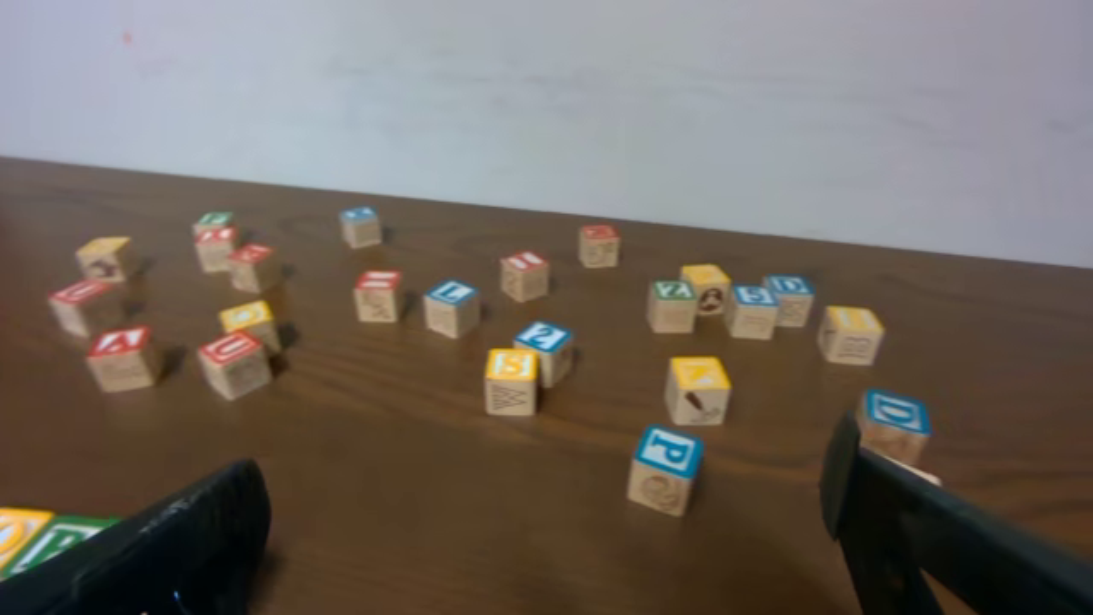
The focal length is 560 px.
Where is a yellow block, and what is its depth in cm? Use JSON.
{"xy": [514, 364], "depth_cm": 34.5}
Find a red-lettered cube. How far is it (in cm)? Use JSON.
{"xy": [89, 310], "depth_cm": 40.5}
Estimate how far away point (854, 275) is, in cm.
51.1
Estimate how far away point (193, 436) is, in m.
0.33
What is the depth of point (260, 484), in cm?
9.2
